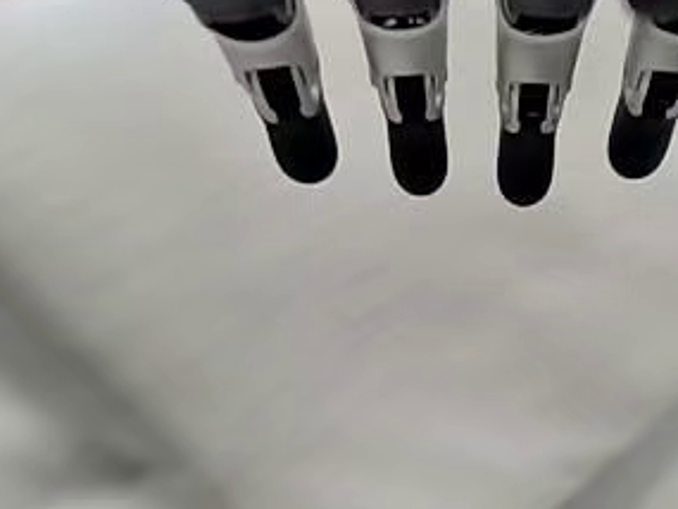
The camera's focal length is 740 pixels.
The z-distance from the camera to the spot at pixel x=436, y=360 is 34.9 cm.
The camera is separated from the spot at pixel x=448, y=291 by 34.7 cm.
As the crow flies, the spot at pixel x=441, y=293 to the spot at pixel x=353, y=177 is 6.5 cm.
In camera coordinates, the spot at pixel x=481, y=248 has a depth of 34.8 cm.
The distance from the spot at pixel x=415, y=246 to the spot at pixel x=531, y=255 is 5.9 cm.
